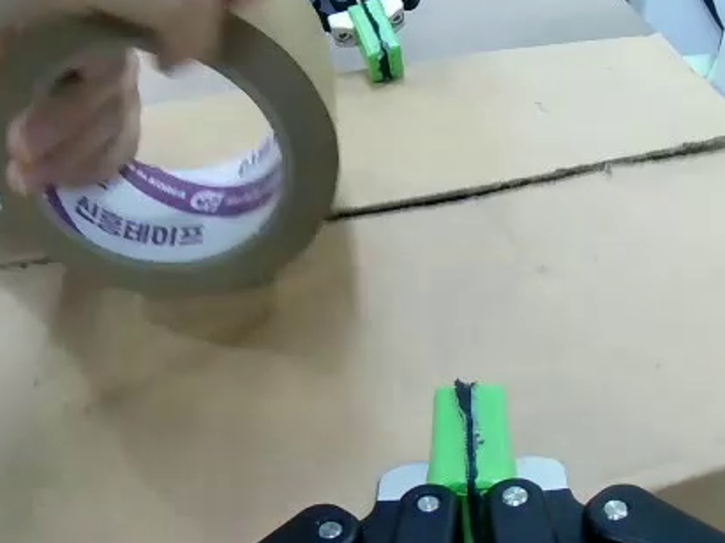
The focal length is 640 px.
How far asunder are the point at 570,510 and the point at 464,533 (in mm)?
22

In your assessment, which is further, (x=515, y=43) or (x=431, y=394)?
(x=515, y=43)

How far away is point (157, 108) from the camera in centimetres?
32.8

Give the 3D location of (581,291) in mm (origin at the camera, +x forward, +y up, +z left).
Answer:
(199, -7, -71)

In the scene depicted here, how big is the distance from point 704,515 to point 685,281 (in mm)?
79

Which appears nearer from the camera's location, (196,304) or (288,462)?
(288,462)

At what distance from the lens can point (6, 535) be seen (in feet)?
0.532

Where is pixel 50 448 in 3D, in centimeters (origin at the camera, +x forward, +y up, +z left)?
(18.3, -5.7, 10.1)

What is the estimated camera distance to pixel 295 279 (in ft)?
0.721

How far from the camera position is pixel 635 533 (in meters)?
0.095

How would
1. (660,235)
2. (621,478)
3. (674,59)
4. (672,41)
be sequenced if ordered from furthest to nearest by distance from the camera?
(672,41), (674,59), (660,235), (621,478)

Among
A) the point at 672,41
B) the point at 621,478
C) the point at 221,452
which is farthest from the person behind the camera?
the point at 672,41

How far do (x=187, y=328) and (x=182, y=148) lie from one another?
0.377 feet

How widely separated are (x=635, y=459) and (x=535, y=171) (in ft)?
0.408

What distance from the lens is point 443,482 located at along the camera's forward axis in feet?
0.400

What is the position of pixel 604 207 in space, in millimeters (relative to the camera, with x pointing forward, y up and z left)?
(223, 24, -89)

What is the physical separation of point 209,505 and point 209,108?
21.4 cm

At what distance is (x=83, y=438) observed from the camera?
0.184m

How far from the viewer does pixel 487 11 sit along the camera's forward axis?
60.2cm

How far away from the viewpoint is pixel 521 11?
597 millimetres

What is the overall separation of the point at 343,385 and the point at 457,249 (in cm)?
6.5

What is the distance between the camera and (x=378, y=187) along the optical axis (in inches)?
9.70

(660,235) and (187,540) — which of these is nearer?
(187,540)
